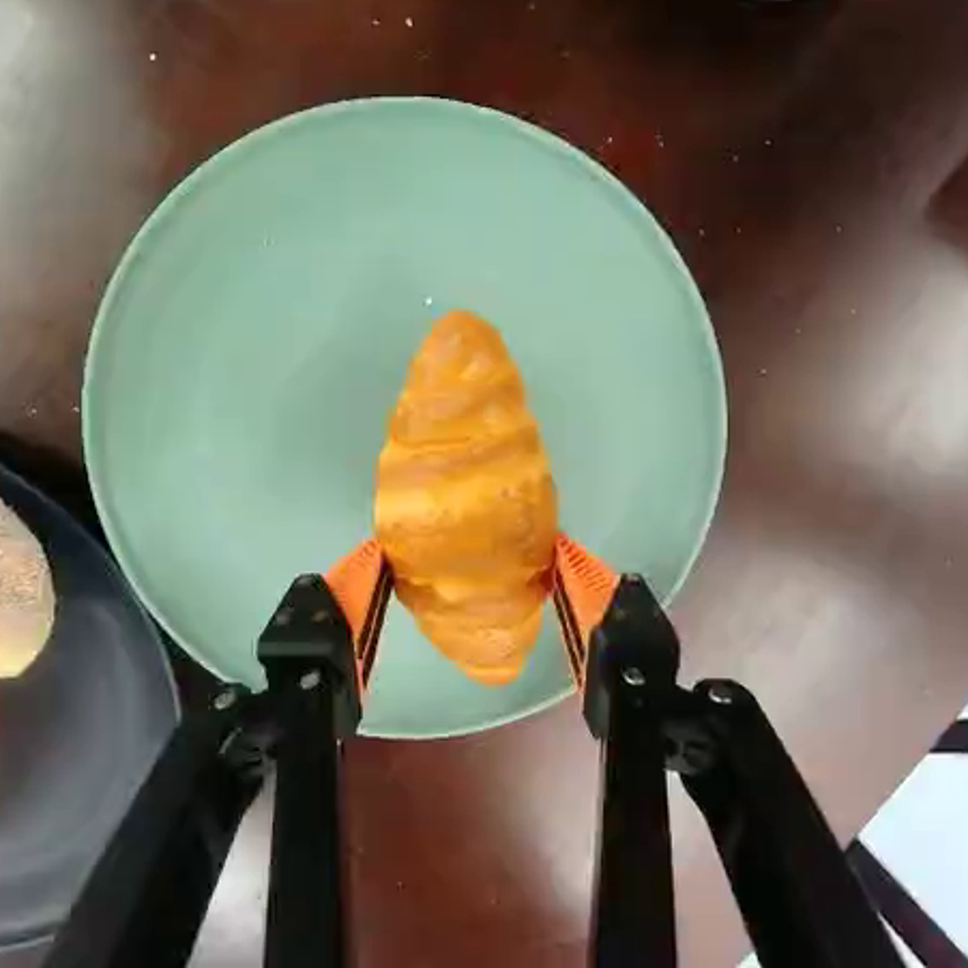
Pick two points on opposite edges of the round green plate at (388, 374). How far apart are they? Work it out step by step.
True size: about 24.6 cm
Endpoints: (84, 442), (702, 304)
Size in the image = sqrt((702 - 84)^2 + (442 - 304)^2) = 633 px
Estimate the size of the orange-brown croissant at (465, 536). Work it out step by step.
True size: about 12.5 cm
Endpoints: (465, 314), (465, 672)
Size in the image = 672 - 314 = 358 px
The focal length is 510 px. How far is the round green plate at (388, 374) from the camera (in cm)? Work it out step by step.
Depth = focal length * true size / size in the image = 510 * 24.6 / 633 = 19.8 cm
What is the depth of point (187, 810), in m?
0.10
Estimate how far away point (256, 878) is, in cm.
25.7
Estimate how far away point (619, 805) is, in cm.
9.7
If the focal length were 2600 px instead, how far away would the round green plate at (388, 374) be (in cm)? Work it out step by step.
Depth = focal length * true size / size in the image = 2600 * 24.6 / 633 = 101.0 cm
